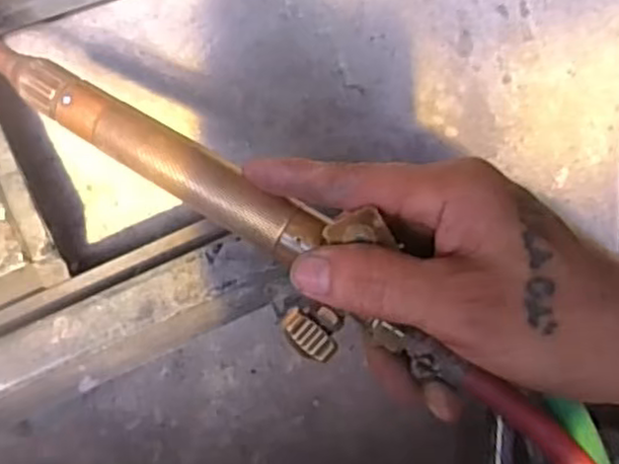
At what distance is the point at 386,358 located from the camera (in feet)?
0.98

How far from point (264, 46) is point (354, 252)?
0.34 metres

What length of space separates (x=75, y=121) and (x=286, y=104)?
264 mm

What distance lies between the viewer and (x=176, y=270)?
437 millimetres

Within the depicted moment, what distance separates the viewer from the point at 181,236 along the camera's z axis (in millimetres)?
467

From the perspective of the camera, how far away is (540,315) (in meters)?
0.25

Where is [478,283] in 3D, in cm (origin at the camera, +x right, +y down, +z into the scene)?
(5.3, 1.7, 25.1)

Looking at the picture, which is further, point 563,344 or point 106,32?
point 106,32

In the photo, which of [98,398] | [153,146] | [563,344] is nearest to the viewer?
[563,344]

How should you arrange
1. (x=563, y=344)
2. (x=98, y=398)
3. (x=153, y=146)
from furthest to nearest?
(x=98, y=398) → (x=153, y=146) → (x=563, y=344)

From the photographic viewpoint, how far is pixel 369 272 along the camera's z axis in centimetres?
25.4

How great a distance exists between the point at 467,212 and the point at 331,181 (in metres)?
0.05

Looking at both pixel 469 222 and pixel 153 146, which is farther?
pixel 153 146

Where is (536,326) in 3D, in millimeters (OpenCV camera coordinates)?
(70, 30, 248)

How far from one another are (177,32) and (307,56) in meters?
0.11

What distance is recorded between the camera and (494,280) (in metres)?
0.25

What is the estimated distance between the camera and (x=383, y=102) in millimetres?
586

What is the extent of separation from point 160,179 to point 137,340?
17.0 cm

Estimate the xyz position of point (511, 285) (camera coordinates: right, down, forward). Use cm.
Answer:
(6.4, 1.7, 25.0)

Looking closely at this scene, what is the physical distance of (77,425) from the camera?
0.50m

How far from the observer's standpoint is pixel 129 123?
314 millimetres

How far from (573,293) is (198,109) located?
35.4cm

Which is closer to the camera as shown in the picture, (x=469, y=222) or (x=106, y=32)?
(x=469, y=222)
